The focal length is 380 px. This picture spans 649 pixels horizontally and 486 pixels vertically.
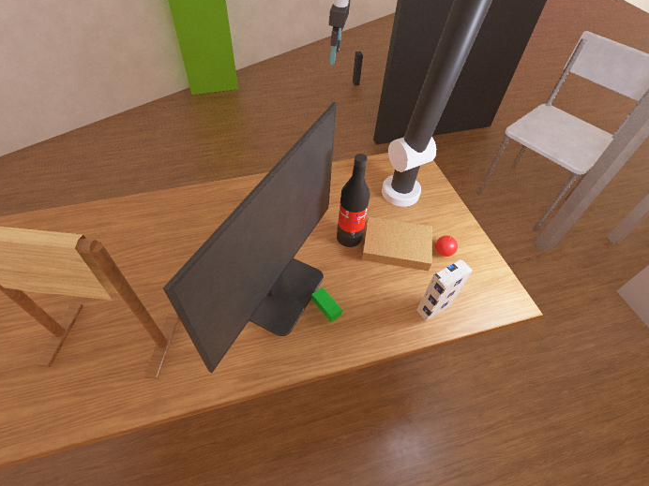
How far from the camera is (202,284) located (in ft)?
2.06

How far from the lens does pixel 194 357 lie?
35.65 inches

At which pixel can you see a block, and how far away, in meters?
[326, 304], 0.974 meters

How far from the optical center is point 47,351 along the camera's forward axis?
34.87 inches

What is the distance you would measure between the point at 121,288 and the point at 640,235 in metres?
2.67

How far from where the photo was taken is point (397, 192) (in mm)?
1230

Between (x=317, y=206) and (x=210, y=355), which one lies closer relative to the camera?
(x=210, y=355)

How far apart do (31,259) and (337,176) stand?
0.90 meters

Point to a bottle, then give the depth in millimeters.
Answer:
(354, 205), 991 millimeters

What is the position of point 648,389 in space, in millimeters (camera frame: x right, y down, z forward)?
(1399, 632, 1679)

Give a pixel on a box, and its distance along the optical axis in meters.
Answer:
(444,289), 0.872 meters

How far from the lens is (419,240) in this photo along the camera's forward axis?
3.637 feet

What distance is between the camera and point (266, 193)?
71.4cm

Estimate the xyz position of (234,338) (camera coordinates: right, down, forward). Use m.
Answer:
(-0.200, 0.213, 0.853)

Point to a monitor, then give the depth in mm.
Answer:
[259, 252], 789 mm

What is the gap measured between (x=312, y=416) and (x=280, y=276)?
2.692ft

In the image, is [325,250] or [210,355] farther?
[325,250]

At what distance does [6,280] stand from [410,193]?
1035mm

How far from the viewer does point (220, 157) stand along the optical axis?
249.9 centimetres

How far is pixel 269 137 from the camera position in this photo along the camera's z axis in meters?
2.65
